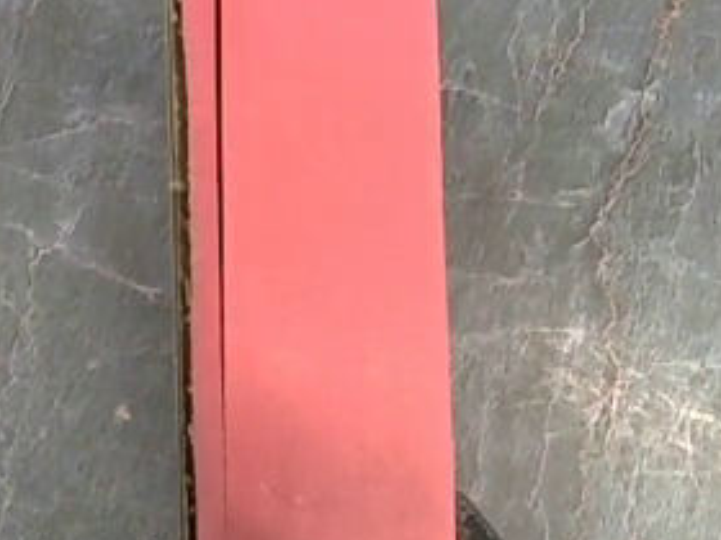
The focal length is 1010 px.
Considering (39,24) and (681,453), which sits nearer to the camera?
(681,453)

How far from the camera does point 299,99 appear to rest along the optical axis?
105 millimetres

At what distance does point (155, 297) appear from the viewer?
0.612 ft

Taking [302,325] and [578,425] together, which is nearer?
[302,325]

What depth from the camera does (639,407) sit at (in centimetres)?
17.8

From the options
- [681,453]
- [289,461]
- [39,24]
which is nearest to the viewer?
[289,461]

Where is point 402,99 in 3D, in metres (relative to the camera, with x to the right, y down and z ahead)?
(0.004, -0.017, 0.108)

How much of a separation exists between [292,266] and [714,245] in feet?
0.360

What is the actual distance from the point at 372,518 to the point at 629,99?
0.397ft

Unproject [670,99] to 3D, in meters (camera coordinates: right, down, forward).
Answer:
(0.057, -0.031, 0.192)

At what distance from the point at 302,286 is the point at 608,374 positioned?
0.312 ft

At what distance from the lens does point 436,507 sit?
9.7cm

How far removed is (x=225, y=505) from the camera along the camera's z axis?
0.312 ft

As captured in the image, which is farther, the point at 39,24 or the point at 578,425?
the point at 39,24

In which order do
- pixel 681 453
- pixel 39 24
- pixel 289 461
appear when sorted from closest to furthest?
pixel 289 461 < pixel 681 453 < pixel 39 24

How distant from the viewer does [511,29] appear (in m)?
0.196

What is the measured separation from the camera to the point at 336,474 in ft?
0.318

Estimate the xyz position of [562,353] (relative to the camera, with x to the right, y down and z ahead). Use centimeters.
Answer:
(3.6, 1.5, 18.1)

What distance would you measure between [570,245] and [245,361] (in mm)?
101

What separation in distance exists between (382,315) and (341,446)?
1.4cm

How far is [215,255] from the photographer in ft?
0.329

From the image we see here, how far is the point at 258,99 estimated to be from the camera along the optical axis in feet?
0.343

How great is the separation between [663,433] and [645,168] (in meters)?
0.049
